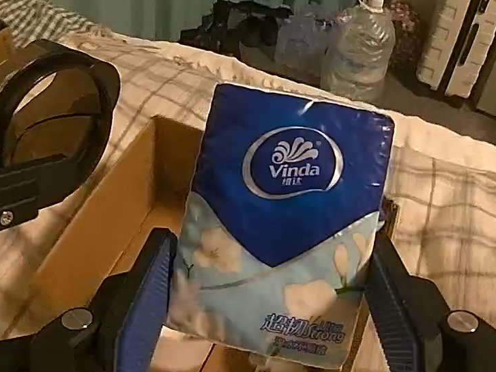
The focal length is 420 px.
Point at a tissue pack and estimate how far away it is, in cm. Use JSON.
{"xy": [287, 188], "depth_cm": 10.9}
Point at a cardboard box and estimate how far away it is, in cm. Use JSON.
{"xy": [142, 190], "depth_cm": 38.4}
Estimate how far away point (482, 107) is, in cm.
189.7
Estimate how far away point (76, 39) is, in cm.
64.0
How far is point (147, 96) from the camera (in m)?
0.49
